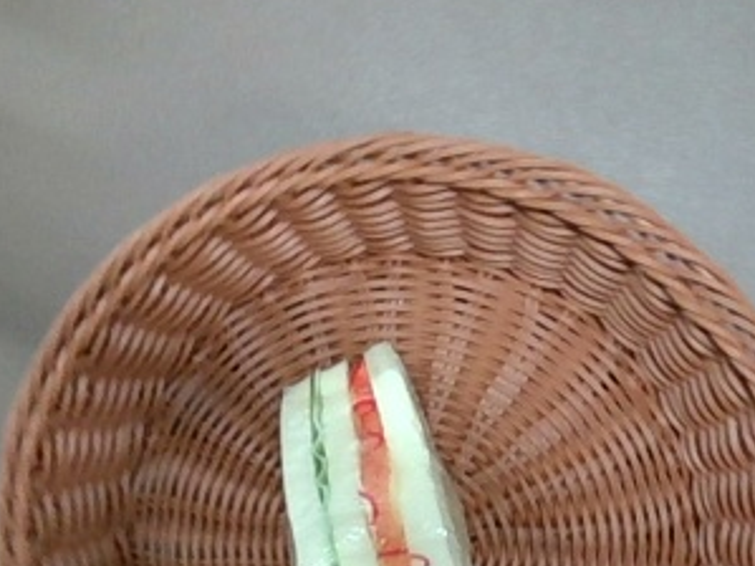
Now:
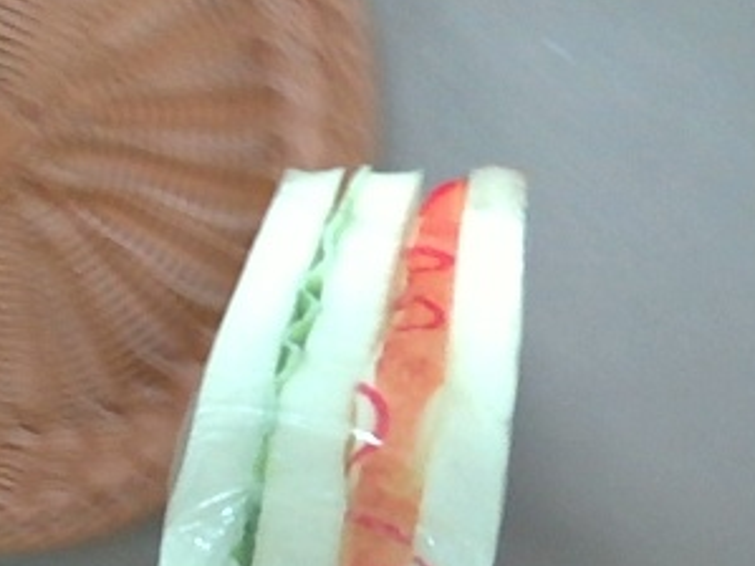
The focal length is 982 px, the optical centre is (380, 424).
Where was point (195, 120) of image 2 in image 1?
[610, 508]
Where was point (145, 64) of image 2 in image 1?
[557, 459]
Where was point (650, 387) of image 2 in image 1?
out of view
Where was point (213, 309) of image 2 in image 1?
out of view
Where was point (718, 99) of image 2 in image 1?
out of view
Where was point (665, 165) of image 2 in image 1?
out of view
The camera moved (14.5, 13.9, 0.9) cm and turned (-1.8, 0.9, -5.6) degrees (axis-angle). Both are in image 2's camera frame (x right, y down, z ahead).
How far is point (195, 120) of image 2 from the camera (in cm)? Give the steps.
Same point in image 1: (610, 508)
Lens distortion: small
Corrected for the turn = (610, 508) rotated by (1.8, -0.9, 5.6) degrees = (586, 498)
Parallax in x = 586 − 195 = 391 px
Pixels from centre = 586 − 380 = 206 px
Depth = (focal length × move right − pixels from centre × move ahead) ÷ parallax = (982 × 14.5 − 206 × 0.9) ÷ 391 = (14239 − 185.4) ÷ 391 = 14053.6 ÷ 391 = 35.9 cm
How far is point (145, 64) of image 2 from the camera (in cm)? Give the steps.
Same point in image 1: (557, 459)
Lens distortion: small
Corrected for the turn = (557, 459) rotated by (1.8, -0.9, 5.6) degrees = (538, 444)
Parallax in x = 538 − 145 = 393 px
Pixels from centre = 538 − 380 = 158 px
Depth = (focal length × move right − pixels from centre × move ahead) ÷ parallax = (982 × 14.5 − 158 × 0.9) ÷ 393 = (14239 − 142.2) ÷ 393 = 14096.8 ÷ 393 = 35.9 cm
